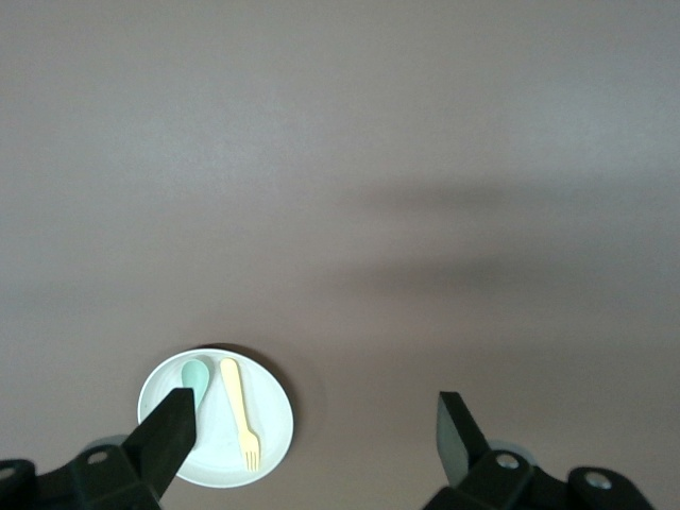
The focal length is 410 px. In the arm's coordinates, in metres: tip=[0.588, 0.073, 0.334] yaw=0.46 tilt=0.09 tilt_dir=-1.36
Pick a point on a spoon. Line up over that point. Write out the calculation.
Spoon: at (194, 371)
Where the gripper would land: (340, 263)
Offset right in the picture ≈ -0.189 m
Offset up in the picture ≈ -0.136 m
Picture right, in the arm's axes = (cos(yaw), sin(yaw)) = (cos(0.46), sin(0.46)) = (0.896, 0.444)
Picture up, in the arm's axes = (-sin(yaw), cos(yaw)) = (-0.444, 0.896)
Move = offset right * picture right + offset up * picture up = -0.189 * (0.896, 0.444) + (-0.136) * (-0.444, 0.896) = (-0.109, -0.206) m
Target = tip + move = (0.588, 0.073) + (-0.109, -0.206) = (0.479, -0.133) m
Distance to move = sqrt((-0.109)^2 + (-0.206)^2) = 0.233 m
Lined up before the move (within 0.02 m)? 0.233 >= 0.02, so no
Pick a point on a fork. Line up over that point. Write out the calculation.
Fork: at (249, 441)
Where the gripper would land: (340, 263)
Offset right in the picture ≈ -0.126 m
Offset up in the picture ≈ -0.237 m
Picture right, in the arm's axes = (cos(yaw), sin(yaw)) = (cos(0.46), sin(0.46)) = (0.896, 0.444)
Picture up, in the arm's axes = (-sin(yaw), cos(yaw)) = (-0.444, 0.896)
Move = offset right * picture right + offset up * picture up = -0.126 * (0.896, 0.444) + (-0.237) * (-0.444, 0.896) = (-0.008, -0.268) m
Target = tip + move = (0.588, 0.073) + (-0.008, -0.268) = (0.580, -0.195) m
Distance to move = sqrt((-0.008)^2 + (-0.268)^2) = 0.268 m
Lined up before the move (within 0.02 m)? 0.268 >= 0.02, so no
